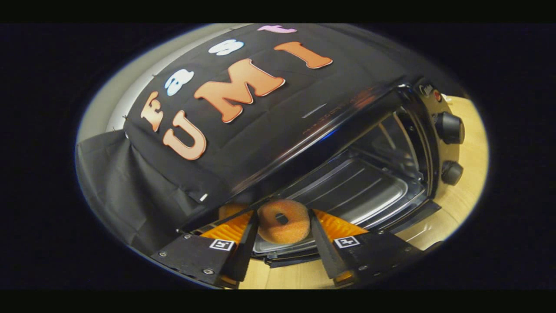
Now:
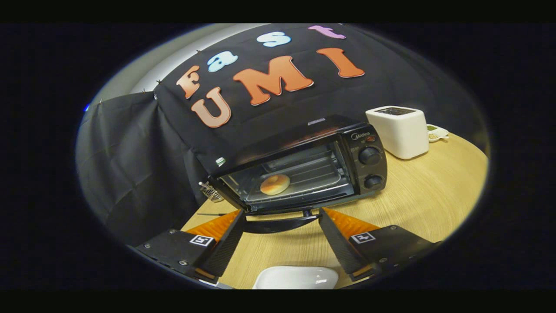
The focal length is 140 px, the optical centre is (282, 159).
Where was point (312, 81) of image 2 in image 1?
[282, 80]
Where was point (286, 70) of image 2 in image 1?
[249, 73]
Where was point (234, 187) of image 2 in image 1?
hidden
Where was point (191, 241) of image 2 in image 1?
on the gripper
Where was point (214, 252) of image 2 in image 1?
on the gripper
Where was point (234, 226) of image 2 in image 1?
on the gripper
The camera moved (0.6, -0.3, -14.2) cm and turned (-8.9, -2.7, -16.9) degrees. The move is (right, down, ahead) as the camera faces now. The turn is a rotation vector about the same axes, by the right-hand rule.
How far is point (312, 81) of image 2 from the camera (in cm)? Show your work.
Same point in image 1: (282, 80)
Lens distortion: too large to triangulate
Depth ≈ 55.6 cm
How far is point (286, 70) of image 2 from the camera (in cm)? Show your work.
Same point in image 1: (249, 73)
Lens distortion: too large to triangulate
Depth ≈ 53.9 cm
